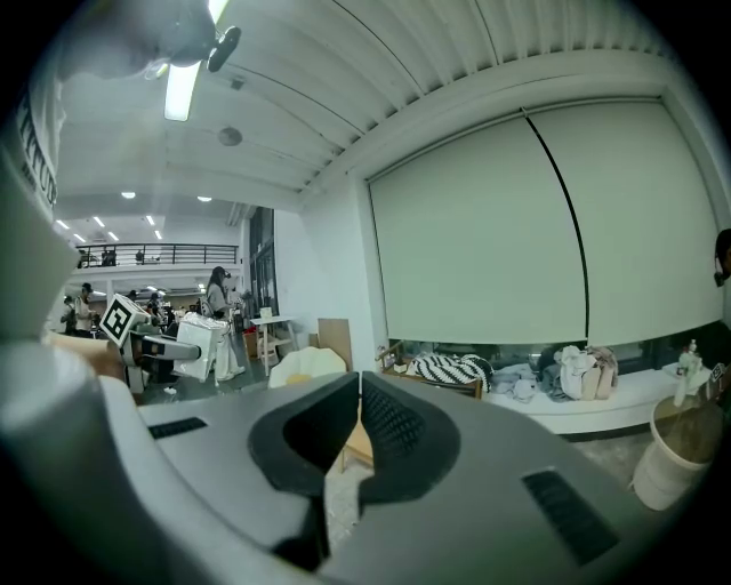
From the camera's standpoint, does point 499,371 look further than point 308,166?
No

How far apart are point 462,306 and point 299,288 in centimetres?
228.5

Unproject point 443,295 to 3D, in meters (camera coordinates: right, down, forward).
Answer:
(0.687, 0.044, 1.408)

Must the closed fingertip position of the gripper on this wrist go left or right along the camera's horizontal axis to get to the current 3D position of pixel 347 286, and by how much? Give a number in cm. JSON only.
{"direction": "left", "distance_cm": 16.9}

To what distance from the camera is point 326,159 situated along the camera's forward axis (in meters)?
1.80

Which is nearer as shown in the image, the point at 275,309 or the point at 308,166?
the point at 308,166

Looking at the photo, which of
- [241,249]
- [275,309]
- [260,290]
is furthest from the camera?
[241,249]

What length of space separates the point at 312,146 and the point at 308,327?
2.40 meters

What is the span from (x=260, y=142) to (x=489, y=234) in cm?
234.1

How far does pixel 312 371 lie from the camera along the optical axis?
1957mm

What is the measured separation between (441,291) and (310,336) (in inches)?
75.83

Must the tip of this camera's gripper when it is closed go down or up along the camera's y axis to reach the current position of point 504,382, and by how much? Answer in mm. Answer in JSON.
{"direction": "down", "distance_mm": 656}

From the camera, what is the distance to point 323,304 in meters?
2.25

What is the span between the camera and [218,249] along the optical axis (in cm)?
556.2

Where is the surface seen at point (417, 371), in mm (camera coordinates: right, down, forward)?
(361, 550, 1073)

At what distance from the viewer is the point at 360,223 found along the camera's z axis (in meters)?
1.73

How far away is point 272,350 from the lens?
8.324ft

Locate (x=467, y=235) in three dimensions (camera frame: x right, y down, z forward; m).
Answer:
(0.835, -0.436, 1.235)

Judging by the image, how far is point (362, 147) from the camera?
150.6 centimetres

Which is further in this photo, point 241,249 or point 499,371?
point 241,249

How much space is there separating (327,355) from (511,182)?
2.49m

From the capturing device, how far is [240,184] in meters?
1.77

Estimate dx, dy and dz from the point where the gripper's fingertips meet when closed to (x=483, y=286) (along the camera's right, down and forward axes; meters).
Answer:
(0.933, -0.084, 1.074)

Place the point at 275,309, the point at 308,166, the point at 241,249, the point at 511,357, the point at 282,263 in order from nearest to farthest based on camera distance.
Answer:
the point at 511,357
the point at 308,166
the point at 282,263
the point at 275,309
the point at 241,249

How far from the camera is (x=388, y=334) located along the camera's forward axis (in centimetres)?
181.6

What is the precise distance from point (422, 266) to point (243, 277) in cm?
638.6

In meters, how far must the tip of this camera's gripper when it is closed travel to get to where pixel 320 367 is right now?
2.10
